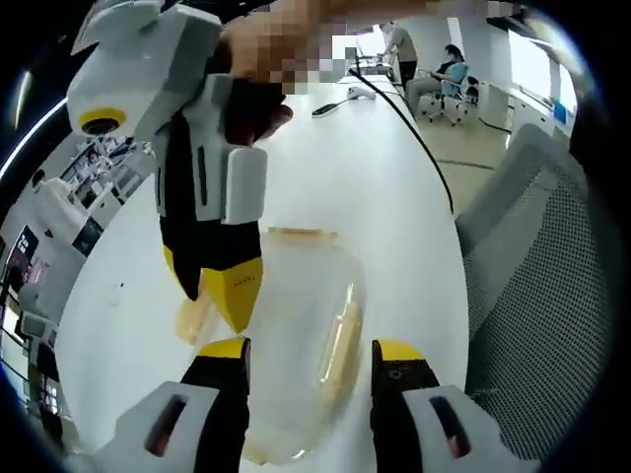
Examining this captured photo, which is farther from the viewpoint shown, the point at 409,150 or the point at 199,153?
the point at 409,150

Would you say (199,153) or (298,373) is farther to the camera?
(298,373)

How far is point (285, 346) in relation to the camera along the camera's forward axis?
0.619ft

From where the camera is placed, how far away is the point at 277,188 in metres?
0.36

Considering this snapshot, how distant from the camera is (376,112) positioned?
1.727 ft

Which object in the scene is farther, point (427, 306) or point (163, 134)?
point (427, 306)

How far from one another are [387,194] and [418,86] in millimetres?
2816

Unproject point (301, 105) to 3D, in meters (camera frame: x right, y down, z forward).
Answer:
(-0.047, -0.580, 0.739)

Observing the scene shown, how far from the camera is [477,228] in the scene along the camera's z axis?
0.668 feet

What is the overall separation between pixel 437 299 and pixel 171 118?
0.851 ft

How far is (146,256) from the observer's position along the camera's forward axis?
1.140 ft

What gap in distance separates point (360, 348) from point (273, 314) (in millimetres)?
97

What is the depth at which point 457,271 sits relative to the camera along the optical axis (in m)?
0.19

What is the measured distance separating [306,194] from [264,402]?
292mm

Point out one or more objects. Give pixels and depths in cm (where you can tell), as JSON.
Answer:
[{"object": "white desk", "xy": [394, 187], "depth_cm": 29.5}, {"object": "clear container", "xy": [300, 325]}, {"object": "mesh chair", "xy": [547, 286]}]

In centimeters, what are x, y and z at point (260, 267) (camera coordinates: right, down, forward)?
(-2.9, 1.3, 11.4)

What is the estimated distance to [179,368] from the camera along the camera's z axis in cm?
18.7

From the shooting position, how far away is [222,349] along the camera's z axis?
90 millimetres
